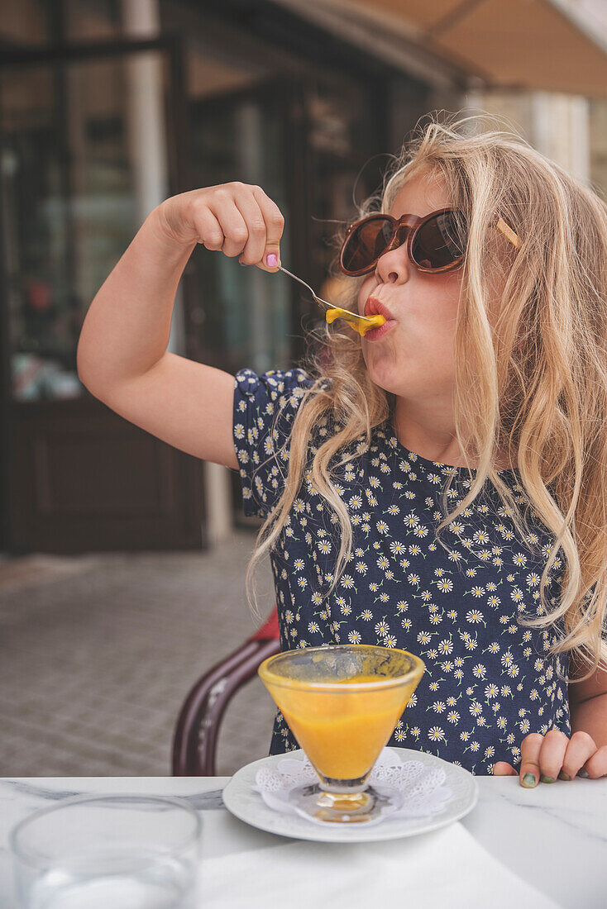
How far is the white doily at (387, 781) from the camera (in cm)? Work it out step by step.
Edge pixels: (255, 790), (445, 778)
Physical size ≈ 16.3 cm
Size in the image = sqrt((445 - 255)^2 + (790 - 778)^2) = 190 px
Focal length ≈ 850 px
Distance from the camera = focal length * physical size / size in the image = 850 * 16.3 / 190 = 72.9 cm
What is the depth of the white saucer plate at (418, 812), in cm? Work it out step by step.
Edge pixels: (222, 800), (478, 791)
Physical size ≈ 19.8 cm
Size in the image = sqrt((478 - 222)^2 + (800 - 791)^2) = 256 px
Distance from the camera = focal length * physical size / size in the image = 850 * 19.8 / 256 = 65.7 cm
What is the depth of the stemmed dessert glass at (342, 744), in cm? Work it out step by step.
Edge pixels: (341, 645), (341, 822)
Physical size ≈ 14.1 cm
Size in the image = 822 - 645 = 177 px
Distance from the camera = focal length * physical size / size in the image = 850 * 14.1 / 177 = 67.7 cm
